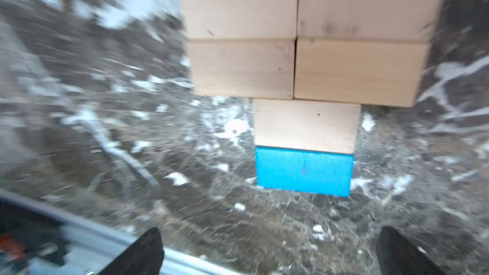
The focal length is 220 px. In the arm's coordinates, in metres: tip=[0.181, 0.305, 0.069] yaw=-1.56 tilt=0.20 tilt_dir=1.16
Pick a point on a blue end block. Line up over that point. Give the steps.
Blue end block: at (303, 171)
Where the gripper would land: (285, 171)
Gap right in the picture: about 0.011 m
Gap up in the picture: about 0.002 m
Picture right, in the arm's axes = (cos(yaw), sin(yaw)) = (cos(-1.56), sin(-1.56)) = (0.011, -1.000)
Picture up, in the arm's axes = (-sin(yaw), cos(yaw)) = (1.000, 0.011)
Move = gap right * picture right + gap up * picture up = 0.011 * (0.011, -1.000) + 0.002 * (1.000, 0.011) = (0.002, -0.011) m
Target = tip + move = (0.181, 0.305) + (0.002, -0.011) = (0.183, 0.294) m
Distance to move = sqrt(0.002^2 + (-0.011)^2) = 0.011 m
Lined up to begin with (within 0.02 m)? 0.011 < 0.02, so yes
